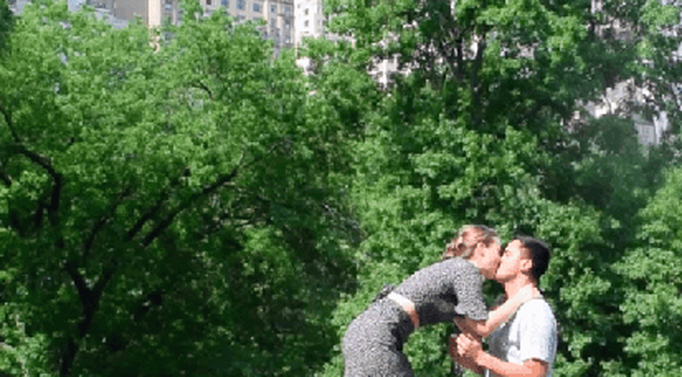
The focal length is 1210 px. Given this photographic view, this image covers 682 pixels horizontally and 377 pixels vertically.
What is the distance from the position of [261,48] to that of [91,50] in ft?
9.02

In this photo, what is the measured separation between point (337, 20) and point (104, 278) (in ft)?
18.1

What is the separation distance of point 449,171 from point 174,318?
5369 millimetres

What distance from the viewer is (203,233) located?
2035 cm

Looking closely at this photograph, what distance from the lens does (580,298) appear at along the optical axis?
1712 centimetres

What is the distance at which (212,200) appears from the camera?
2063 centimetres

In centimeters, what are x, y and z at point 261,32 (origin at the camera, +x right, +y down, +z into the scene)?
(-144, -288, 2270)

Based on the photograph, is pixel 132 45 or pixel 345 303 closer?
pixel 345 303

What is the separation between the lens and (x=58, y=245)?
1907cm

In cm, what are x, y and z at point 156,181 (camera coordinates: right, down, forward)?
(-288, -11, 1934)

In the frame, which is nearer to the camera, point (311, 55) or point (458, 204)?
point (458, 204)

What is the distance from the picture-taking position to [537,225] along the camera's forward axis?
1746 cm

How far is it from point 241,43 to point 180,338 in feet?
16.2

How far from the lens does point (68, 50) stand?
67.3 ft

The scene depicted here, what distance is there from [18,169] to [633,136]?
31.9 feet

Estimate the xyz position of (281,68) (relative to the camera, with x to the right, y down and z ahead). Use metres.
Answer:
(-0.97, -1.97, 20.22)

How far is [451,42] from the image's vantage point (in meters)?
19.4

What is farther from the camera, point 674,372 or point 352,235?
point 352,235

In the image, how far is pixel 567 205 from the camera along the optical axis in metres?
17.9

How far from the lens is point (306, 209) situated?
19.8 m

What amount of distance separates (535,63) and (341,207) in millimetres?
4261
